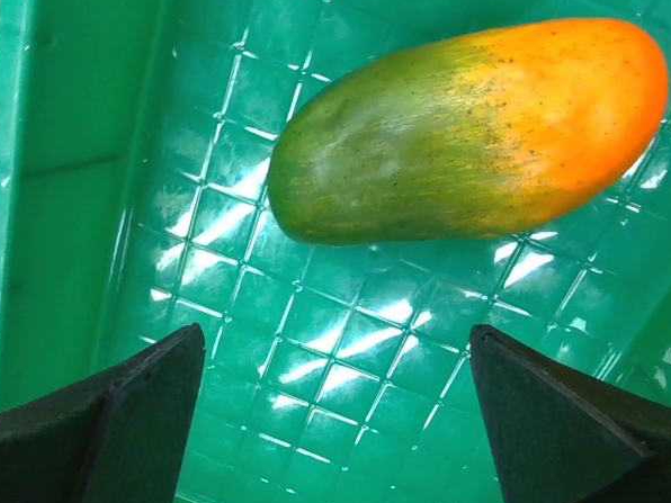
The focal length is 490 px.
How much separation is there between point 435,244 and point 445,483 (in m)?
0.120

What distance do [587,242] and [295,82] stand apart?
126 millimetres

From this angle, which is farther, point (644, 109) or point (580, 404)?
point (644, 109)

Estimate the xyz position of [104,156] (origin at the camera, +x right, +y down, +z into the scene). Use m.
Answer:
(-0.086, -0.035, 0.184)

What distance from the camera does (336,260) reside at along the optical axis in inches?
8.02

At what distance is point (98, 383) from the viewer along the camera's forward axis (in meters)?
0.102

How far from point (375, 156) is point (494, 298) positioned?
95mm

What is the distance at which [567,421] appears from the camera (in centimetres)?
8.5

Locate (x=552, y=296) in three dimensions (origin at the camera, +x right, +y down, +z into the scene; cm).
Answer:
(8.7, 1.8, 19.4)

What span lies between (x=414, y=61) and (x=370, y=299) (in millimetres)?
103

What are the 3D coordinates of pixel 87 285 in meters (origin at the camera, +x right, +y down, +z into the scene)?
(-0.105, 0.014, 0.207)

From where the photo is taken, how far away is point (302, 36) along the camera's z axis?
179mm

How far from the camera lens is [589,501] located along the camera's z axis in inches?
3.04

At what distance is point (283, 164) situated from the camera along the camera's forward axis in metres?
0.148

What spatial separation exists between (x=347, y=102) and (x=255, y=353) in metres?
0.131

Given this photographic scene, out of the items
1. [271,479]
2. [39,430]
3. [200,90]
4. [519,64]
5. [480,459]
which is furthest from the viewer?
[271,479]

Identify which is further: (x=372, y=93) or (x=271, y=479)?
(x=271, y=479)

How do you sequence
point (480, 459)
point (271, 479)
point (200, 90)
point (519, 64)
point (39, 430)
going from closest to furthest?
1. point (39, 430)
2. point (519, 64)
3. point (200, 90)
4. point (480, 459)
5. point (271, 479)

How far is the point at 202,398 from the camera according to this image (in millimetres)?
237

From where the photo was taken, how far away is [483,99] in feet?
0.407

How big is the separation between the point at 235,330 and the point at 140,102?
0.103 metres

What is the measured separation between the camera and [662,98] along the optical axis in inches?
5.06

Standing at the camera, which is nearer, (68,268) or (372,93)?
(372,93)
